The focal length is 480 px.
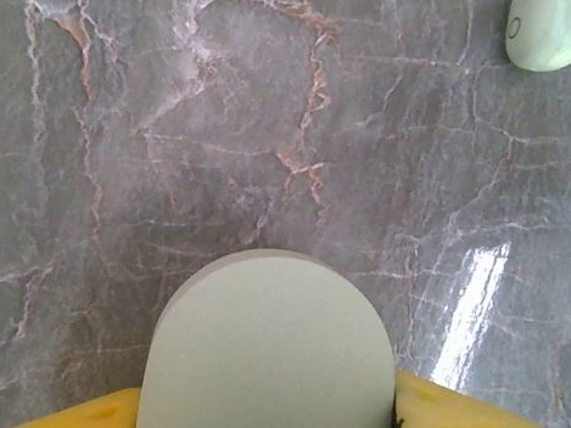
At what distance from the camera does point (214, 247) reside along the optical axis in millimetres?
96

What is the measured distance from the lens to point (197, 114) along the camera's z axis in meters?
0.096

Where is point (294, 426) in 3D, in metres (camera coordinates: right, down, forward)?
(0.001, 0.032, 0.072)

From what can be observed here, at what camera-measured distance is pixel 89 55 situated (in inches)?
3.62

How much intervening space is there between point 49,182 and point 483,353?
3.86 inches

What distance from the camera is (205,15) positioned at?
0.315ft

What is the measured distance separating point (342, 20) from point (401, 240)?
0.048m

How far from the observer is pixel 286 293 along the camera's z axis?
0.073 m

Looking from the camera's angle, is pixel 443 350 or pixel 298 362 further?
pixel 443 350

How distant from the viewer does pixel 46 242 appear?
9.0cm

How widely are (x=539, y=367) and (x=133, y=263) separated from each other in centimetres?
9.1

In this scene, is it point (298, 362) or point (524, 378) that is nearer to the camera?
point (298, 362)

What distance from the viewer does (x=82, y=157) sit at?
9.2 centimetres

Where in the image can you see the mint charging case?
(266, 379)

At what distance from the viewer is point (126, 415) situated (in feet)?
0.242

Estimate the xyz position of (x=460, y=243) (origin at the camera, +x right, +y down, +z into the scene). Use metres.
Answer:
(0.038, 0.006, 0.106)

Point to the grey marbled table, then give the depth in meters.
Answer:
[110, 173], 0.093 meters

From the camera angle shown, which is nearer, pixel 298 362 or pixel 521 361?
pixel 298 362

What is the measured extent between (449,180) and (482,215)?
0.035 ft
